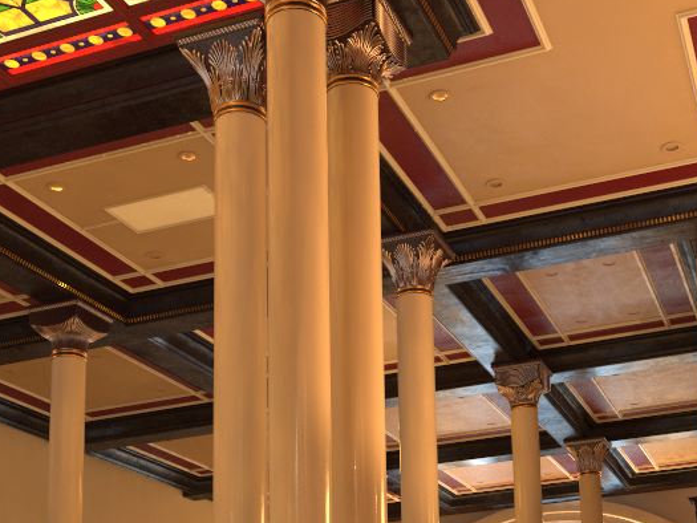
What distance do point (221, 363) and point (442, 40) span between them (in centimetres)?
281

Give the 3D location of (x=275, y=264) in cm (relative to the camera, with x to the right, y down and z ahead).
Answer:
(-41, 3, 676)

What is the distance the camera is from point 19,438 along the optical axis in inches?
688

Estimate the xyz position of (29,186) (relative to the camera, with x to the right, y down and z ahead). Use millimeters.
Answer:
(-2871, -615, 11151)

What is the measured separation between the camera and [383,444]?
23.5 feet

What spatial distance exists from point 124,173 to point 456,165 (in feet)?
9.68

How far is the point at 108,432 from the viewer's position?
1769 cm

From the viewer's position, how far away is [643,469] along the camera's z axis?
2143 centimetres

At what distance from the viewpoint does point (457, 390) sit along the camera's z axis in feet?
51.9

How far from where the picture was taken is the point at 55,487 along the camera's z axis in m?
12.1

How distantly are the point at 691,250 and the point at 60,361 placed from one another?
6658mm

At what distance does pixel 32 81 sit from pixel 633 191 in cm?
542

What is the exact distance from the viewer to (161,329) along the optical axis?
1356 centimetres

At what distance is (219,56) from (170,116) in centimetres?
119

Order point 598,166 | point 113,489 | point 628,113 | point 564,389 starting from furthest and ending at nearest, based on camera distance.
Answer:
point 113,489 > point 564,389 > point 598,166 > point 628,113

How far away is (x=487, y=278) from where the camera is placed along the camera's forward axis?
517 inches

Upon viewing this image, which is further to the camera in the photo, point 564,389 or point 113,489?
point 113,489

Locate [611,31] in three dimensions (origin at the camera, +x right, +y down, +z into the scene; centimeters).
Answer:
(192, -166, 907)

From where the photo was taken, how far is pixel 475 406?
17543 mm

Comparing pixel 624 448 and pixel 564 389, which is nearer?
pixel 564 389

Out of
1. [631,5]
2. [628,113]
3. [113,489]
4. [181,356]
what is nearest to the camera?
[631,5]

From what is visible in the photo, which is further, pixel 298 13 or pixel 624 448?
pixel 624 448

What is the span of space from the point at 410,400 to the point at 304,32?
4.40 m
